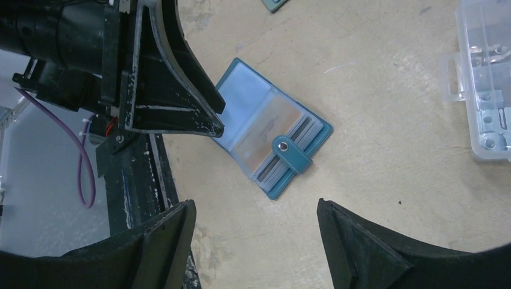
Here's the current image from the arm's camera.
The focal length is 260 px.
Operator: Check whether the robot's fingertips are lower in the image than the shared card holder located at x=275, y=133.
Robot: yes
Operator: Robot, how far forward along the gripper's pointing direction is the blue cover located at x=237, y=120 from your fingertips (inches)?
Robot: 7.2 inches
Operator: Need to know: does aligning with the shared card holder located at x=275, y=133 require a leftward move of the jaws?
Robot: no
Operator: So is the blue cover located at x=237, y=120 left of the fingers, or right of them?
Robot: left
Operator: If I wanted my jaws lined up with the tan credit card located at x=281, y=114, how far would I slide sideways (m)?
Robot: 0.028 metres right
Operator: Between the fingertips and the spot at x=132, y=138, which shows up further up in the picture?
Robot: the spot at x=132, y=138
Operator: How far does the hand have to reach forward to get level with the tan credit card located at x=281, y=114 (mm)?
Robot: 160 millimetres
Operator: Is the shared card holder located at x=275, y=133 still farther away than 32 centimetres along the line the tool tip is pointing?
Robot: no
